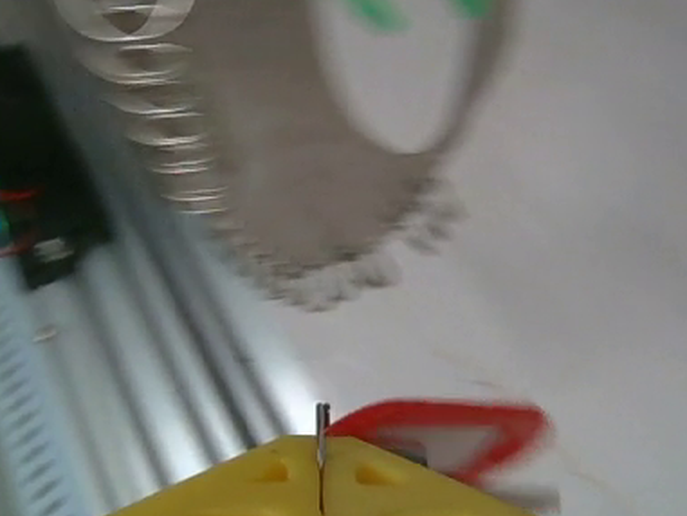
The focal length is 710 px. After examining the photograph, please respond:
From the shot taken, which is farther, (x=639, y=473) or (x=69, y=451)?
(x=69, y=451)

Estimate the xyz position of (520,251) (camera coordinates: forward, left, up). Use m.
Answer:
(0.307, -0.075, 0.003)

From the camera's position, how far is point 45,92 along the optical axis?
474mm

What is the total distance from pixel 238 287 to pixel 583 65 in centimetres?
19.6

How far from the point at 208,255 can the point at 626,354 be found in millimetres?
210

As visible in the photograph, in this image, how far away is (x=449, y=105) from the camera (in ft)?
1.122

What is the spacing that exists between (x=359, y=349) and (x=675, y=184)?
0.488 feet

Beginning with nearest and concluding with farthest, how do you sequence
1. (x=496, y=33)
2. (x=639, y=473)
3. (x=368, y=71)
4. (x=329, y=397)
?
(x=639, y=473)
(x=329, y=397)
(x=496, y=33)
(x=368, y=71)

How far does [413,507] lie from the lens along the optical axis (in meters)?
0.074

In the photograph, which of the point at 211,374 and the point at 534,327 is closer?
the point at 534,327

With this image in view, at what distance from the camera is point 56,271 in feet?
1.362

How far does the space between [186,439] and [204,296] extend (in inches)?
2.82

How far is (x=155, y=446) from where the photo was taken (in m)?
0.354

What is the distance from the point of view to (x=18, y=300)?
42.7cm

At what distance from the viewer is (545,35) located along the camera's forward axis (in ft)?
1.090

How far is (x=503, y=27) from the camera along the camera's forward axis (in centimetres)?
34.3

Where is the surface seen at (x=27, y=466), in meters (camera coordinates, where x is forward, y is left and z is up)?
(0.383, 0.172, -0.113)
